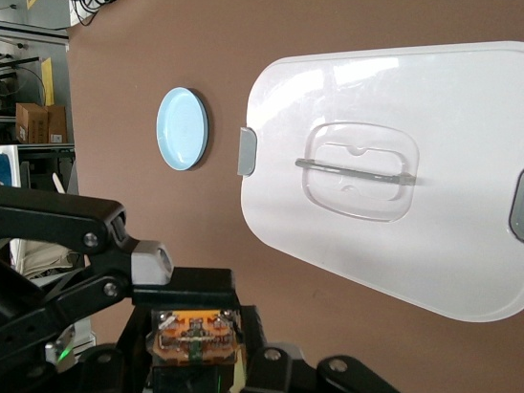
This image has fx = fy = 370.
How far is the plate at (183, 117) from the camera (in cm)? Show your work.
Physical size ≈ 17.7 cm
Edges: (182, 88), (182, 169)
Size in the image = 169 − 88 = 81 px
Depth = focal length × physical size ÷ size in the image = 370 × 17.7 ÷ 81 = 80.9 cm
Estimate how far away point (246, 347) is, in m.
0.126
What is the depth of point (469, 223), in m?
0.311
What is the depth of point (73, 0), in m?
1.145
